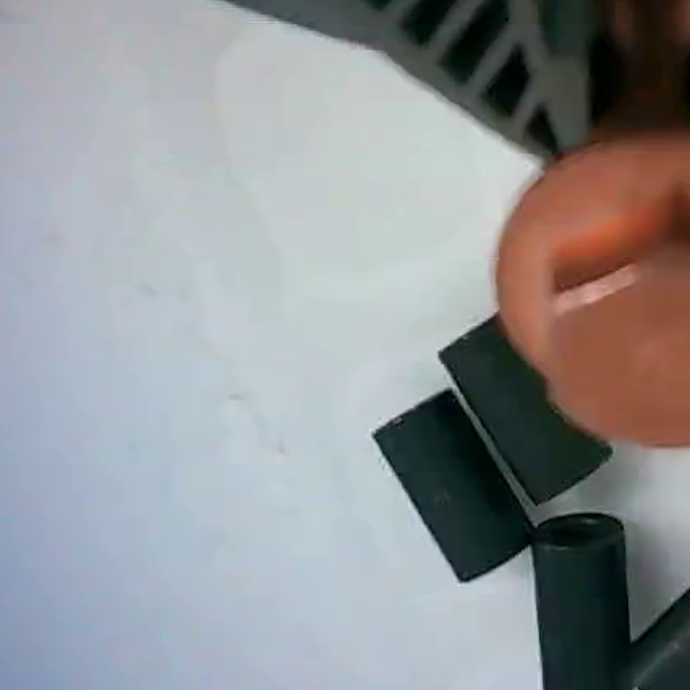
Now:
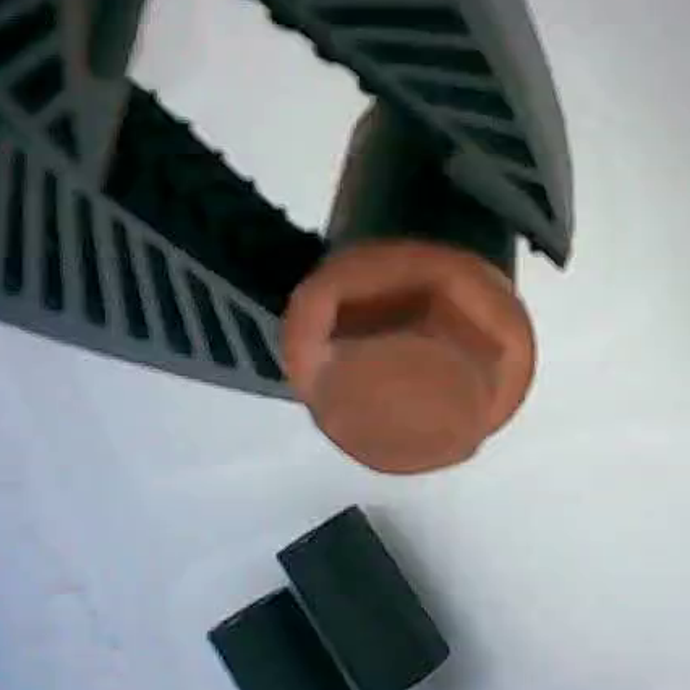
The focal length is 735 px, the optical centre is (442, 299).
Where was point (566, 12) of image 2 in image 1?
hidden
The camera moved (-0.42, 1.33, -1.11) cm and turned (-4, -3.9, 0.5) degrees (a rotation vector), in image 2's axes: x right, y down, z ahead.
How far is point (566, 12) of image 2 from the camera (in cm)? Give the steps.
Same point in image 1: hidden, so can't triangulate
Estimated depth ≈ 28.9 cm
